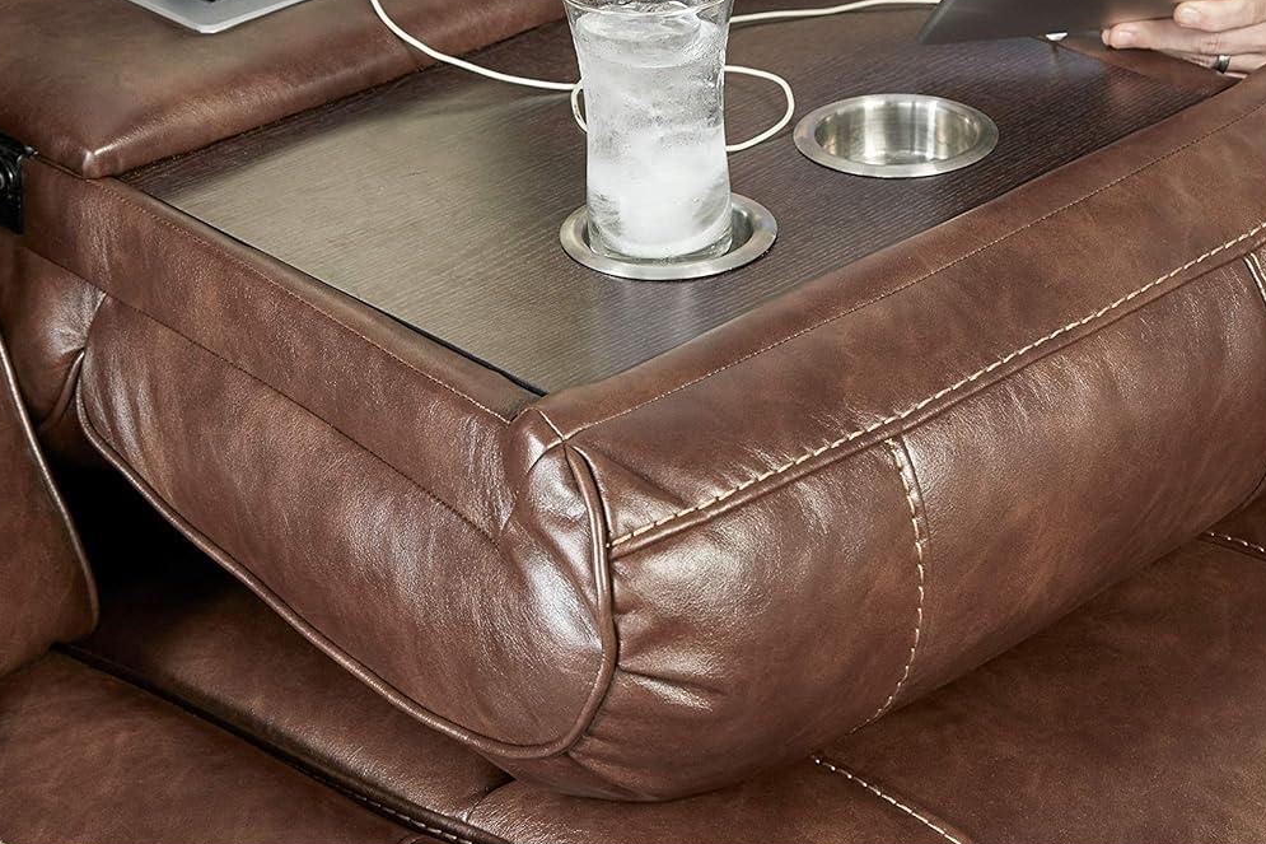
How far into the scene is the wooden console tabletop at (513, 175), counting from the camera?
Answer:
About 5.4 ft
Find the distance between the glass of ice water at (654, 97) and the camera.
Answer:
About 4.9 ft
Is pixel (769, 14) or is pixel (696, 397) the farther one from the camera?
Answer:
Pixel (769, 14)
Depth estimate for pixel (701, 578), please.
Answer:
About 4.5 ft
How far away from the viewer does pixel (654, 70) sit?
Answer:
About 4.9 ft
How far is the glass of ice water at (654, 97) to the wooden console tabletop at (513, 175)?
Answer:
About 0.5 ft
